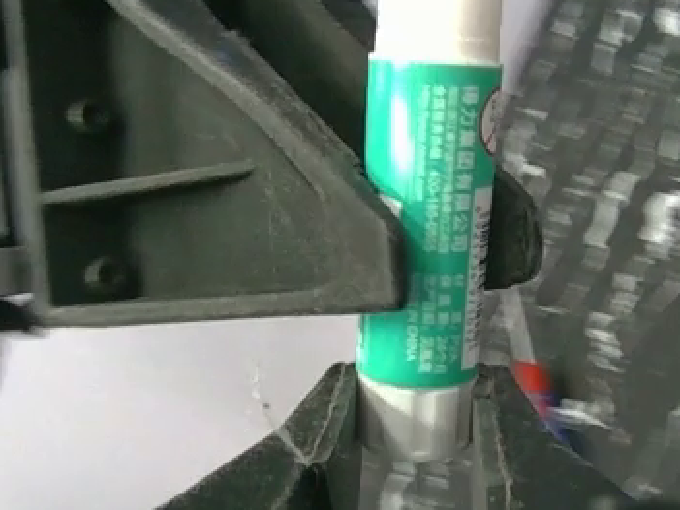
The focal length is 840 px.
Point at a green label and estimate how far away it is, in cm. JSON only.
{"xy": [434, 99], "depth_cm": 11.6}
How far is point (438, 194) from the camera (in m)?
0.118
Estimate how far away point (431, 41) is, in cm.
11.6
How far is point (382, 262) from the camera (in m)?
0.116
